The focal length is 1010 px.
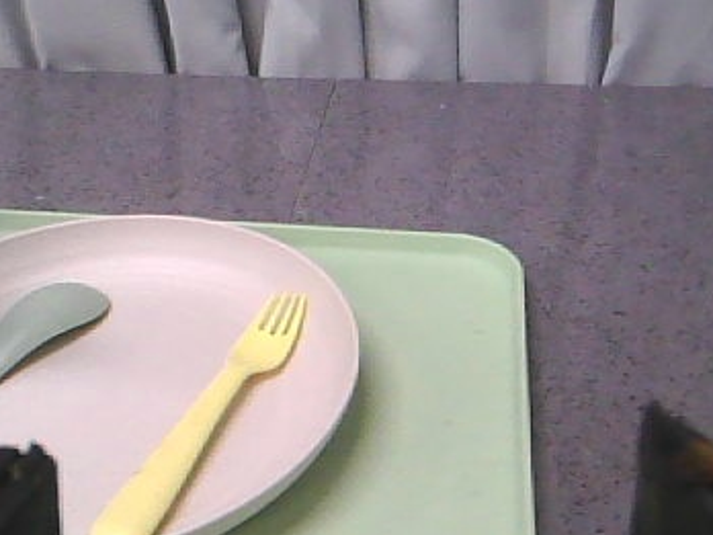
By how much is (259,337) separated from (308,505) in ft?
0.325

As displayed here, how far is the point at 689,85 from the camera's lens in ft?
2.422

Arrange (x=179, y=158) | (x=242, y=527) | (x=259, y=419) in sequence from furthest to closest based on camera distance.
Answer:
(x=179, y=158) → (x=259, y=419) → (x=242, y=527)

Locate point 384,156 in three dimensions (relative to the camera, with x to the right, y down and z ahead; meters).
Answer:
(0.018, -0.071, 0.647)

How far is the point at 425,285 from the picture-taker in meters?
0.513

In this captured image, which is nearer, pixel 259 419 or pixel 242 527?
pixel 242 527

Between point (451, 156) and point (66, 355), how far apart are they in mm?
289

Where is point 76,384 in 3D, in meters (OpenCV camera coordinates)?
(-0.124, 0.052, 0.447)

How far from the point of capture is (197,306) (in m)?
0.493

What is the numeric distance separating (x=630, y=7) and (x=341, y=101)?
0.696 ft

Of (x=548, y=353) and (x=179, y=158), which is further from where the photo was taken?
(x=179, y=158)

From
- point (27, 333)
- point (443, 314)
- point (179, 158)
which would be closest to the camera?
point (27, 333)

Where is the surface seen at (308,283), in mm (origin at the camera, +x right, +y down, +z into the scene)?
(-23, 8, 474)

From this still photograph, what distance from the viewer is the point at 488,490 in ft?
1.298

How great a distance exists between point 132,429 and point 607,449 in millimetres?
196

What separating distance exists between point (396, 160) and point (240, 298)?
0.619ft

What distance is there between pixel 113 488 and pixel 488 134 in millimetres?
372

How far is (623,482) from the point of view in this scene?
0.403m

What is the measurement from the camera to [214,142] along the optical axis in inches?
26.37

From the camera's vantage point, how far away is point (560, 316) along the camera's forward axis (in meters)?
0.495

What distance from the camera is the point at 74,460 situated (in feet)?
1.342

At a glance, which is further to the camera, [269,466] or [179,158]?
[179,158]

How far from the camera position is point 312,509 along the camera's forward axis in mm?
388
